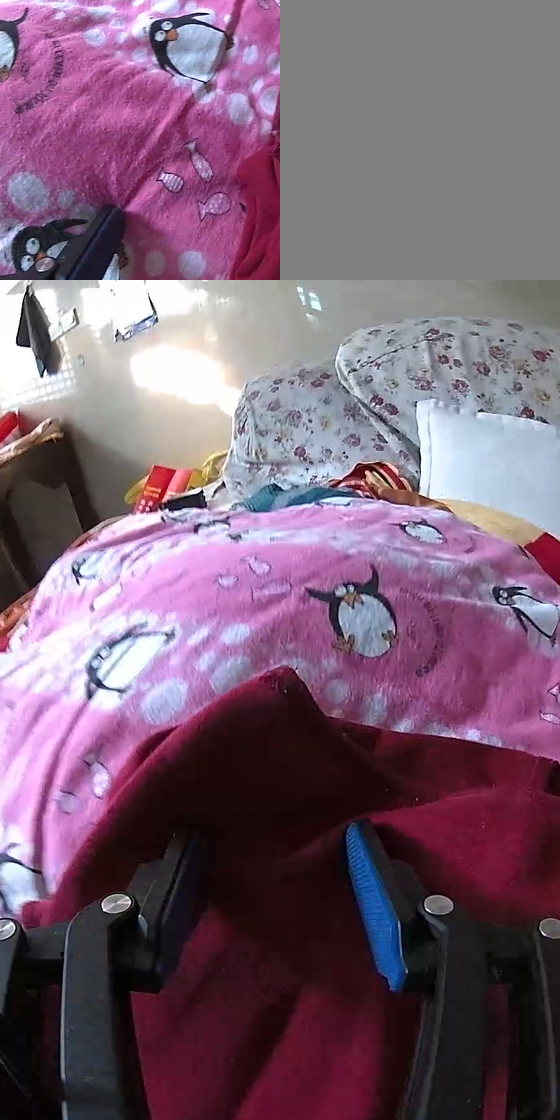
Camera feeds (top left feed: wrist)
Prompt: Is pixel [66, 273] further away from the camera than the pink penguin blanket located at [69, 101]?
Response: No.

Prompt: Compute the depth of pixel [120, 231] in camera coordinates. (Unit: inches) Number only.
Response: 4.2

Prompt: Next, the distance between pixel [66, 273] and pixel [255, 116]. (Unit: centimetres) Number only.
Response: 13.2

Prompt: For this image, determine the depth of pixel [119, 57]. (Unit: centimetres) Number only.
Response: 14.2

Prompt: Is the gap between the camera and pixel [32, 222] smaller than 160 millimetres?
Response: Yes.

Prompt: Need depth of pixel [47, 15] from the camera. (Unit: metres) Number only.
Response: 0.141

